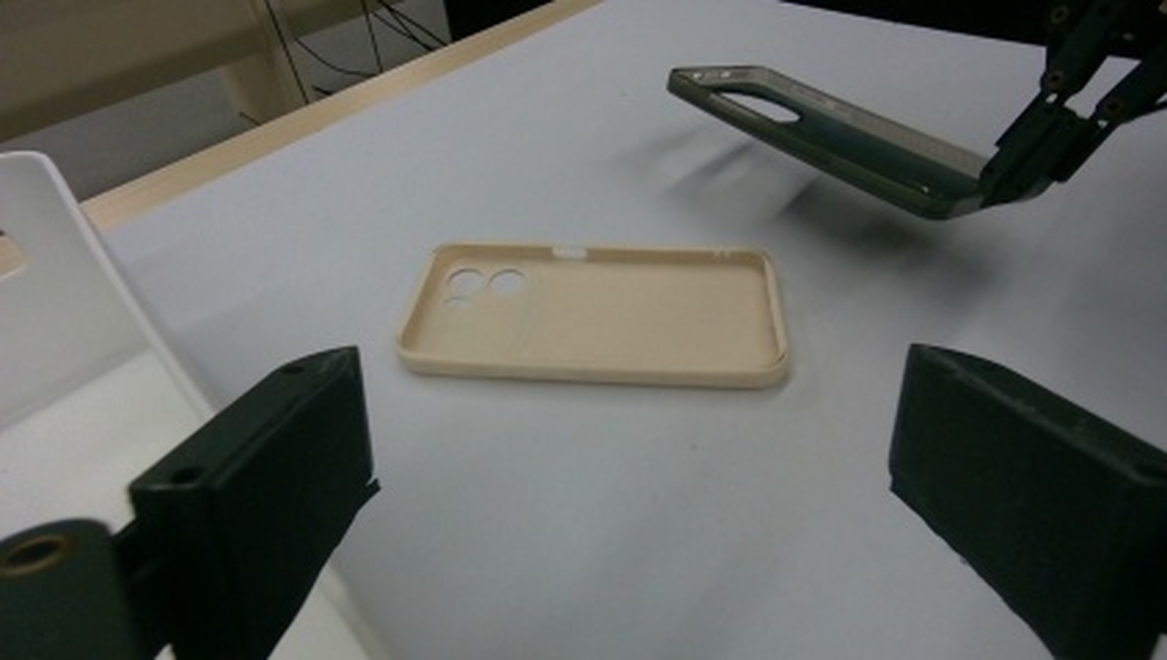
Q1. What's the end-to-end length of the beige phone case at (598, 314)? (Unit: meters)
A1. 0.170 meters

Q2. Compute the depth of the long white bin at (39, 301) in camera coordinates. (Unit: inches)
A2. 9.5 inches

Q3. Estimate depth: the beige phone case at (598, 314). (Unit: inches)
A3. 11.0 inches

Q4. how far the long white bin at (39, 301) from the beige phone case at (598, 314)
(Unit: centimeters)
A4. 23.1 centimeters

